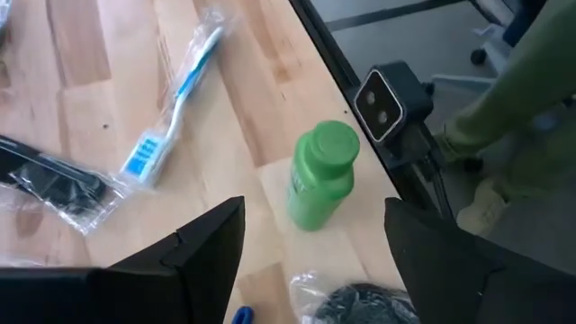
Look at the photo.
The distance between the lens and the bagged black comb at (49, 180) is 20.2 centimetres.
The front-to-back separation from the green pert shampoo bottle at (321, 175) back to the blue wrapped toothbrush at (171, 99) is 11.5 centimetres.
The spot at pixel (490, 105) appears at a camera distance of 87.0 centimetres.
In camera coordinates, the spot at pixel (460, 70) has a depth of 135.2 centimetres.
